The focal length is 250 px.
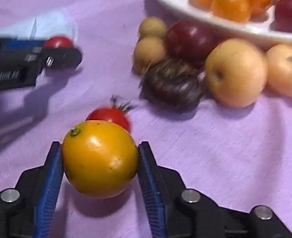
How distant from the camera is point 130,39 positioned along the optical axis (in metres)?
0.235

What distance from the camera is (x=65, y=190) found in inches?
5.78

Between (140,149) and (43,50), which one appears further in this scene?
(43,50)

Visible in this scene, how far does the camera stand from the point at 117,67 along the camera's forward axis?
212 mm

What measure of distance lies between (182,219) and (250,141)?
9.9 centimetres

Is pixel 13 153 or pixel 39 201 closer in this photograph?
pixel 39 201

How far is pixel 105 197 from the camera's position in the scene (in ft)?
0.376

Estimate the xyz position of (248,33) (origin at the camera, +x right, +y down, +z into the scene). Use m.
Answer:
(0.083, -0.062, 0.173)

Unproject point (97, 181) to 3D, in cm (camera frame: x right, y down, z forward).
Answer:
(-2.1, 2.8, 10.7)

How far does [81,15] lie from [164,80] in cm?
17.2

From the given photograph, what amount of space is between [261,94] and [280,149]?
0.048 metres

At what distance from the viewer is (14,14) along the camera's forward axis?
1.022ft

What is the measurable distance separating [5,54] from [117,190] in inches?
3.97

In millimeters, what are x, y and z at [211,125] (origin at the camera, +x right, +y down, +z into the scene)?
(45, 5, 167)

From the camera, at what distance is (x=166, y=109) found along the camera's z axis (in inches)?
7.03

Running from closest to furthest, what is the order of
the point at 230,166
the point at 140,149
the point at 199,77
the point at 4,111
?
1. the point at 140,149
2. the point at 230,166
3. the point at 199,77
4. the point at 4,111

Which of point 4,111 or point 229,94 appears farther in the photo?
point 4,111

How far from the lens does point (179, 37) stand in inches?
7.19

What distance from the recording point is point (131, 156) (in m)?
0.115

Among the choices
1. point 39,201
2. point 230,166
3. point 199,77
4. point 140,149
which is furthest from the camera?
point 199,77

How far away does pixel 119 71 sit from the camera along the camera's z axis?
0.685 ft

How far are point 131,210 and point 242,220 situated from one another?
7.4 centimetres

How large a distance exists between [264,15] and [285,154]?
0.524 ft
